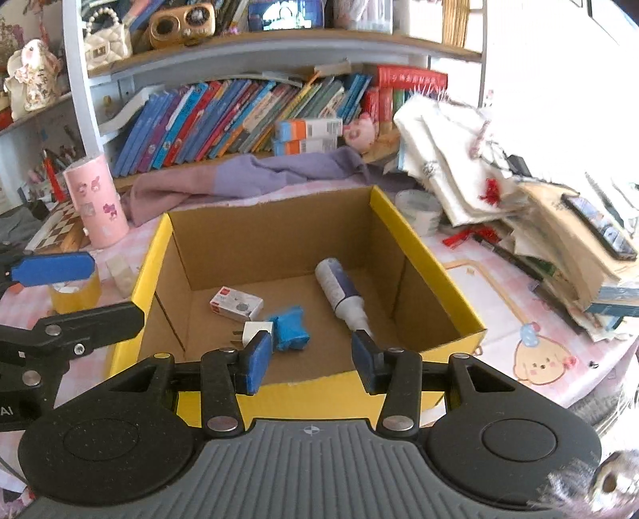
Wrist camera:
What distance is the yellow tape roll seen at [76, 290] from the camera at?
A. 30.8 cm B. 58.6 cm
A
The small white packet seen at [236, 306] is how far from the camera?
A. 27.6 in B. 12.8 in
B
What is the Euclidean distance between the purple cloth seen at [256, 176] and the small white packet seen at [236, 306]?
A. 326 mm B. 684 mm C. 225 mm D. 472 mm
A
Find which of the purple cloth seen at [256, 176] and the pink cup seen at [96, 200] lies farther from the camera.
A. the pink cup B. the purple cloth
B
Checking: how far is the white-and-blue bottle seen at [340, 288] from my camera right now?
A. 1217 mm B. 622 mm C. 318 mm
C
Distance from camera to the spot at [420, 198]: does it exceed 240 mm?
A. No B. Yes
B
